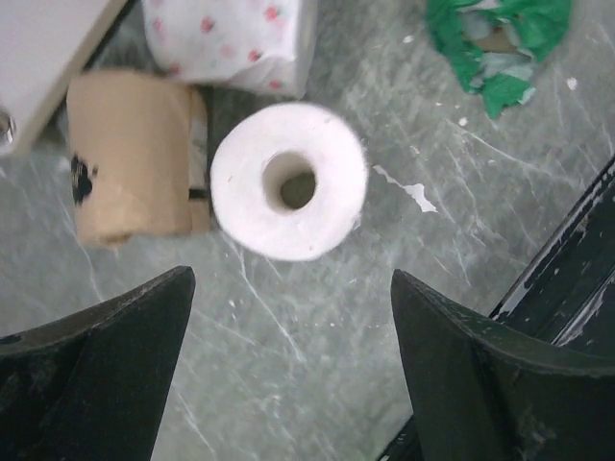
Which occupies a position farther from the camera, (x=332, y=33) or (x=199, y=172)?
(x=332, y=33)

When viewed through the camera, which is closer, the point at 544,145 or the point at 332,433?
the point at 544,145

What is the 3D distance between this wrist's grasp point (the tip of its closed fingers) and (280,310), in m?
0.235

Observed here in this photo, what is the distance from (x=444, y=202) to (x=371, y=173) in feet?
0.248

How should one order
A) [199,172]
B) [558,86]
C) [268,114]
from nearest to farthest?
[268,114]
[199,172]
[558,86]

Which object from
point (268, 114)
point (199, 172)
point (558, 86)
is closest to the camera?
point (268, 114)

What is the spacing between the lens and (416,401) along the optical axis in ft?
0.391

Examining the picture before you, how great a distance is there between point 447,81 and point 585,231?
0.642ft

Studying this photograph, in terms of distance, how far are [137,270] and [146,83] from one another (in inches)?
7.56

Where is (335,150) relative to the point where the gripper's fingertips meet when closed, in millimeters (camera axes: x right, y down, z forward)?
(18, -74, 103)

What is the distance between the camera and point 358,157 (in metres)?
0.251

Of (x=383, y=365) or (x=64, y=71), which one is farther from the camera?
(x=383, y=365)

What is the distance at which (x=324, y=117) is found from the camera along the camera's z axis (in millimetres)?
252

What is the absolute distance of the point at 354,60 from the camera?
0.360m

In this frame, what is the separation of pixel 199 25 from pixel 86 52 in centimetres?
12.0

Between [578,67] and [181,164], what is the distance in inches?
14.59

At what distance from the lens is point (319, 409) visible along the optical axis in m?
0.379

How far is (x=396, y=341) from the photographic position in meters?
0.371

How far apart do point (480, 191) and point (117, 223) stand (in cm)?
31.9

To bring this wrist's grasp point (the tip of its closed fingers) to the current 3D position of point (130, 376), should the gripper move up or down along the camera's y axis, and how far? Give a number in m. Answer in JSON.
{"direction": "down", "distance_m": 0.018}

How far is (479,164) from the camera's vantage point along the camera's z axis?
359mm

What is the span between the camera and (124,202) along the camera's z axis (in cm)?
27.0

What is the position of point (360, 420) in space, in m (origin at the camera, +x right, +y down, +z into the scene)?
(0.055, 0.189, 0.377)

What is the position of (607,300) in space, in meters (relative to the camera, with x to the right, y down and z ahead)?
(0.287, 0.064, 0.354)

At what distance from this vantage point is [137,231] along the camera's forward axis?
0.901 feet

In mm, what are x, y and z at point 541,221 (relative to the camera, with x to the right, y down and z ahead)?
(226, -11, 358)

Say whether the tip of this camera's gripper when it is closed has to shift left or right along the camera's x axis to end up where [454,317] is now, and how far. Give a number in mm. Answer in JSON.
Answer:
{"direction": "right", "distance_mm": 37}
